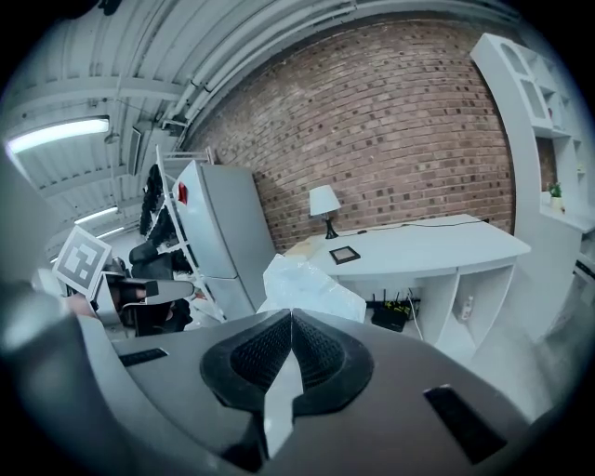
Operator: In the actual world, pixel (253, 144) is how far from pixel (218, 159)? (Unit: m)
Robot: 0.579 m.
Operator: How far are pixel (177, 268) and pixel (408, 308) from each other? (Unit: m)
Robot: 2.079 m.
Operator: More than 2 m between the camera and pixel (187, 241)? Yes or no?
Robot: No.
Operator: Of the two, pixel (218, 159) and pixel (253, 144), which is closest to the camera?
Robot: Pixel (253, 144).
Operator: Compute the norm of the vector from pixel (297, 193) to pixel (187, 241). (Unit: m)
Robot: 1.069 m.
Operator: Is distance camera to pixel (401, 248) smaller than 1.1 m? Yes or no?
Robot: Yes.
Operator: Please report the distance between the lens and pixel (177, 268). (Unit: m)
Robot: 1.120 m.
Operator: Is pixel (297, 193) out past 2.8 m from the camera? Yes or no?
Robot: No.
